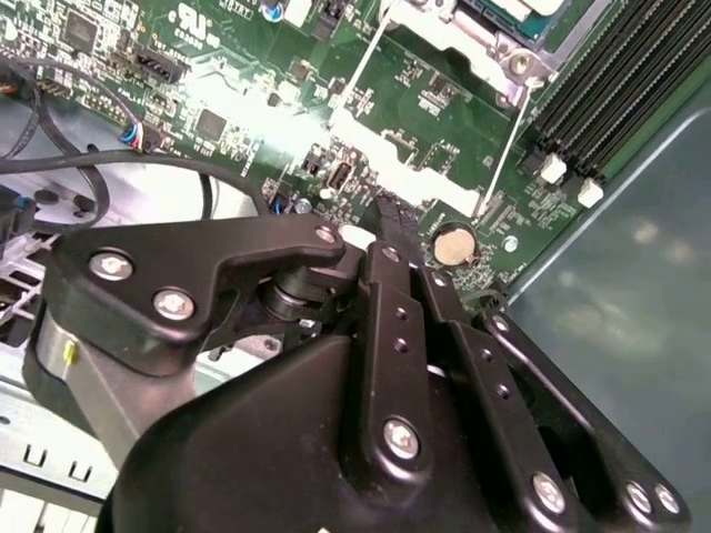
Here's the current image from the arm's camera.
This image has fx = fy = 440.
Input: What's the distance to pixel (280, 373) from the camera position? Reply in plain English.
Output: About 2.9 inches from the camera.
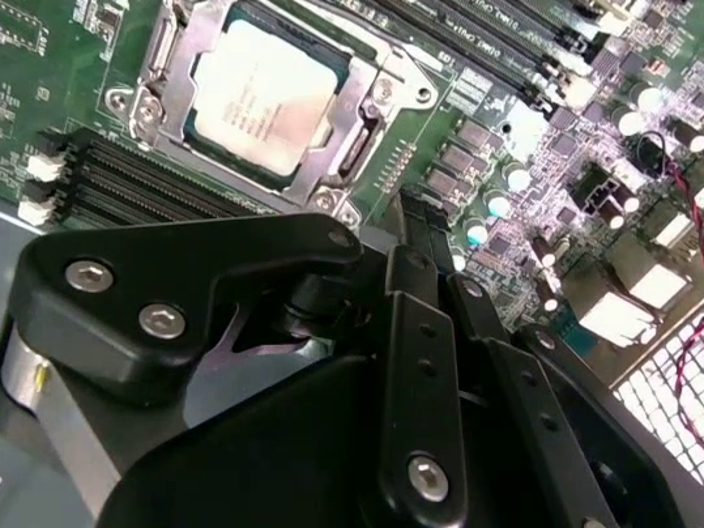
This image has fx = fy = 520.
Input: What's the distance to pixel (418, 503) from the camera position? Reply in plain English.
Output: About 2.3 inches from the camera.
